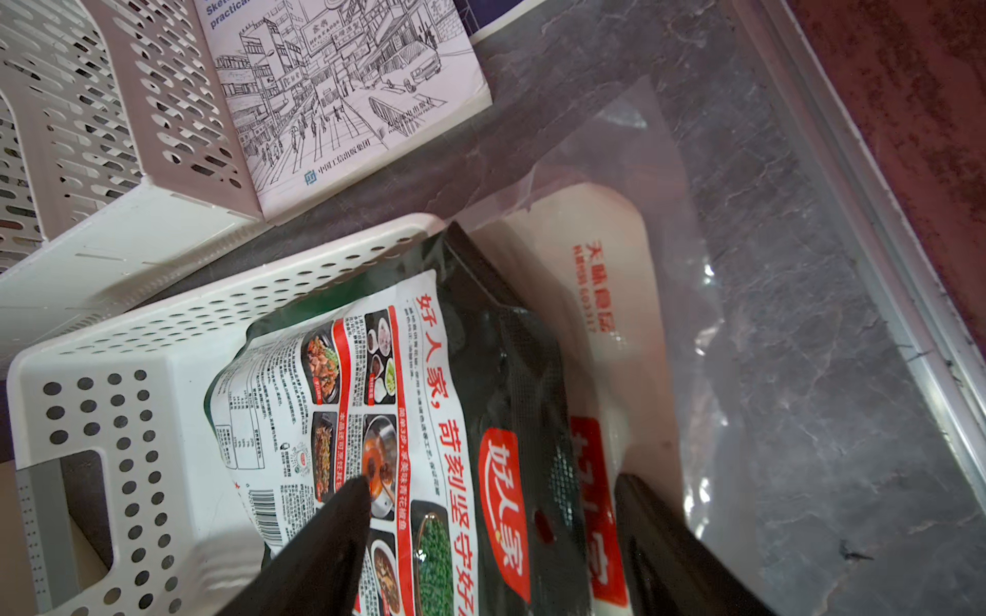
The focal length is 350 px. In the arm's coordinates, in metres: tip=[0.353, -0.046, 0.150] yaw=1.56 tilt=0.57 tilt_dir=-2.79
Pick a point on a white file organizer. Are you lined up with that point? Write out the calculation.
White file organizer: at (108, 388)
Spot straight below the gripper: (501, 471)
Offset right in the picture ≈ -0.302 m
Offset up in the picture ≈ 0.000 m
Picture right, in the arm's axes = (cos(yaw), sin(yaw)) = (cos(1.56), sin(1.56)) = (0.011, 1.000)
Picture up, in the arm's axes = (-sin(yaw), cos(yaw)) = (-1.000, 0.011)
Move = offset right × picture right + offset up × picture up = -0.302 × (0.011, 1.000) + 0.000 × (-1.000, 0.011) = (-0.003, -0.302) m
Goal = tip + move = (0.353, -0.046) + (-0.003, -0.302) = (0.350, -0.348) m
Length of the move = √((-0.003)² + (-0.302)²) = 0.302 m
Lined up (within 0.02 m)? 0.302 ≥ 0.02, so no
